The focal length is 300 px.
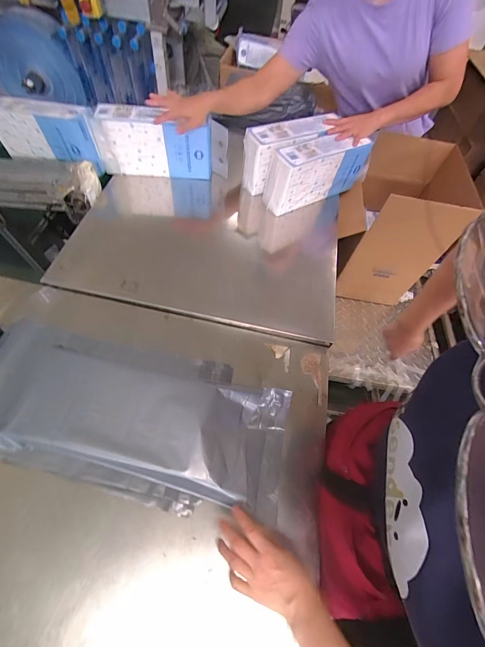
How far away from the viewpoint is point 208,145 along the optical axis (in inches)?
32.86

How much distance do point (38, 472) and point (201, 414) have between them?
0.295 metres

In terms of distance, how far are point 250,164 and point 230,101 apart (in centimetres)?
16.0

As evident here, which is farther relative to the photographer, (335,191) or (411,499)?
(335,191)

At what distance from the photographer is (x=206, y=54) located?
136.8 cm

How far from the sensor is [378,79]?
83.9 cm

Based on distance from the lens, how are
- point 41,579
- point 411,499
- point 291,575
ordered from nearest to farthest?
point 411,499 < point 291,575 < point 41,579

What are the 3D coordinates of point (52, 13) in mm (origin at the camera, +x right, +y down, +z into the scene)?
(-668, -1092, 1052)

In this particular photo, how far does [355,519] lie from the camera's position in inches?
15.76

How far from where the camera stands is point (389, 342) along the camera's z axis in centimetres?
65.5

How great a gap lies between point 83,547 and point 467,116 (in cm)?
221.4

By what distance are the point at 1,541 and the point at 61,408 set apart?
0.697 feet

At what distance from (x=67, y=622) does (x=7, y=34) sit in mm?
1775

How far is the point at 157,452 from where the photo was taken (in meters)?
0.475

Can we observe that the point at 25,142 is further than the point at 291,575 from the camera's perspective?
Yes

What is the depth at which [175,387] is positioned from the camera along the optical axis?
21.01 inches

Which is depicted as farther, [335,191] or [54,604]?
[335,191]

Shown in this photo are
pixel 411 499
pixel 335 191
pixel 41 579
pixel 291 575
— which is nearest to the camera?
pixel 411 499

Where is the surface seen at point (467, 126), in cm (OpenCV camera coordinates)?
(115.2, -101.0, 153.0)

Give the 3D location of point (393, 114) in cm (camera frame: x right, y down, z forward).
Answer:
(43.6, -60.3, 86.1)

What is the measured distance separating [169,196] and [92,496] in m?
0.843

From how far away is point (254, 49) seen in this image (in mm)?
1198

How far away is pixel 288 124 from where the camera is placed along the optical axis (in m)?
0.845
